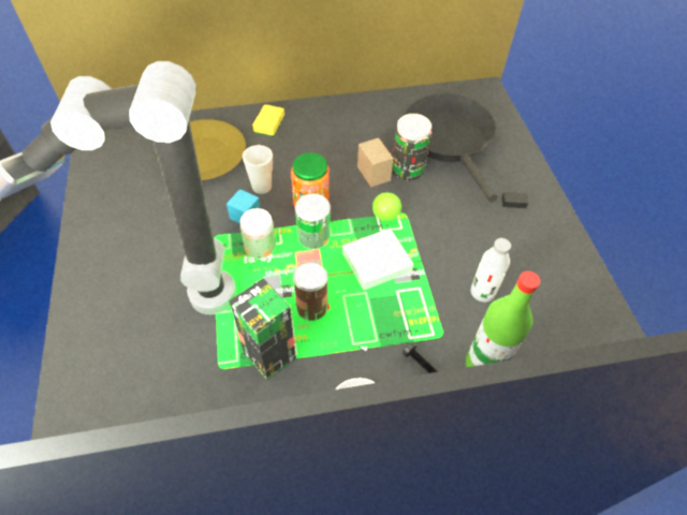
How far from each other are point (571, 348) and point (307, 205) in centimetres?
61.2

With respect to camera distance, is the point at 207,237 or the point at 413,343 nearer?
the point at 207,237

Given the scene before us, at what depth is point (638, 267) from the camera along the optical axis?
205.9 centimetres

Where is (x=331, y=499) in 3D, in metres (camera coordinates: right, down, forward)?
(-0.017, 0.335, 0.767)

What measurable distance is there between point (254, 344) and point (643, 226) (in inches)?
71.20

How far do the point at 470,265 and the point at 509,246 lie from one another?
0.183m

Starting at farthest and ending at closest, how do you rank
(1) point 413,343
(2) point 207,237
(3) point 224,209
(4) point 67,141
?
(3) point 224,209 > (1) point 413,343 > (2) point 207,237 > (4) point 67,141

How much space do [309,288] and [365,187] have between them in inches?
16.32

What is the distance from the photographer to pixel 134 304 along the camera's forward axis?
1159 millimetres

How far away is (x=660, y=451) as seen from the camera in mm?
916

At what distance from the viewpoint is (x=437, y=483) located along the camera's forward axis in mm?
807

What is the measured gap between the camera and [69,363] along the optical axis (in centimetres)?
107.8

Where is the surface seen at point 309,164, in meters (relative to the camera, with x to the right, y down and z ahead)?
(-0.075, -0.206, 1.225)

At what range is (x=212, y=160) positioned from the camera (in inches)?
55.36

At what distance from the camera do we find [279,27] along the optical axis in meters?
1.376

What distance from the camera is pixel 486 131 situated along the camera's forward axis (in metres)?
1.464

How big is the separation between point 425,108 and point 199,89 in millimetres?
613

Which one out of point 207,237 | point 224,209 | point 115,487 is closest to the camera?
point 115,487

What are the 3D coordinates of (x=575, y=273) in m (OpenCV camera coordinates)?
(0.510, 0.034, 1.227)

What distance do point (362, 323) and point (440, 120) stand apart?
66.7 cm

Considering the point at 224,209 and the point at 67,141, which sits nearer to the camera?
the point at 67,141

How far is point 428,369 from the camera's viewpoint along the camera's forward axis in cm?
106.5
